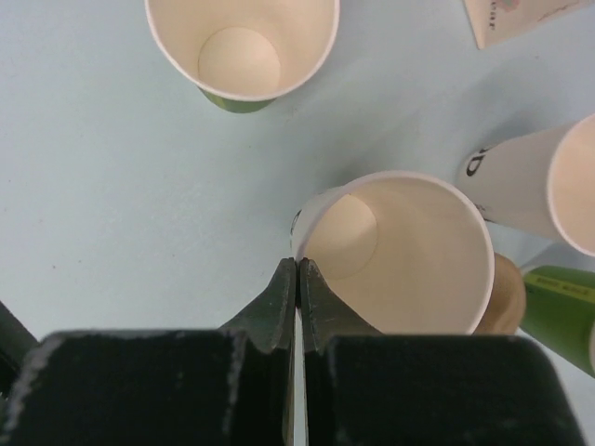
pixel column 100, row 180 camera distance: 26 centimeters.
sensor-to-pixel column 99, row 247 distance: 27 centimeters.
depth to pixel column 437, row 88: 30 centimeters.
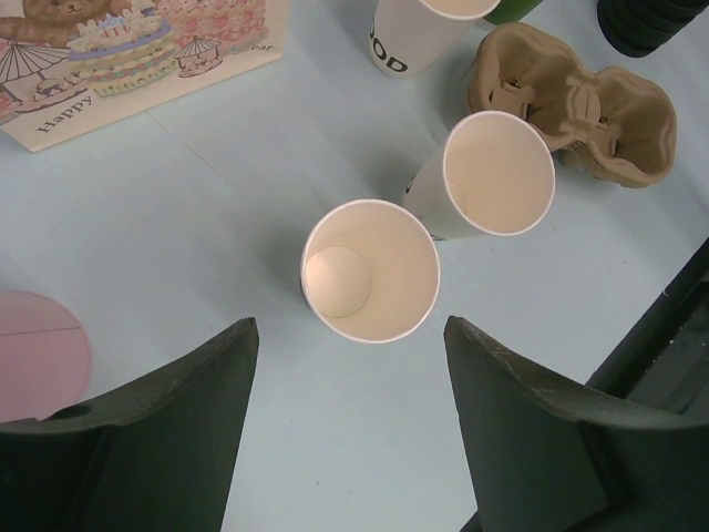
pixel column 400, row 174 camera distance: 39 centimeters.
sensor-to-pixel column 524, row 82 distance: 41 centimeters.
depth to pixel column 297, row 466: 35 centimeters.
